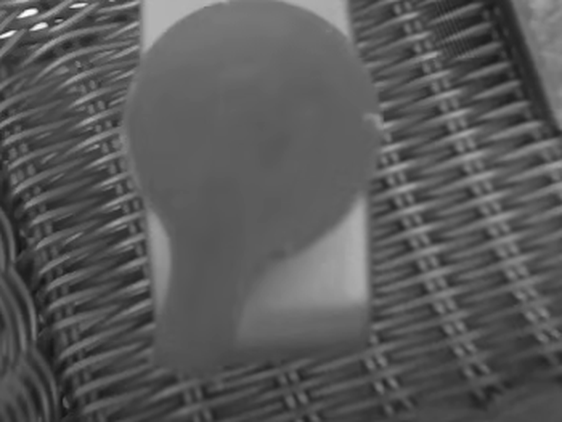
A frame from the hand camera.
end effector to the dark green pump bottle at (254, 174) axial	0.9 cm
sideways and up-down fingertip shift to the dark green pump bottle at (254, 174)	Left: 0.1 cm, up: 2.4 cm
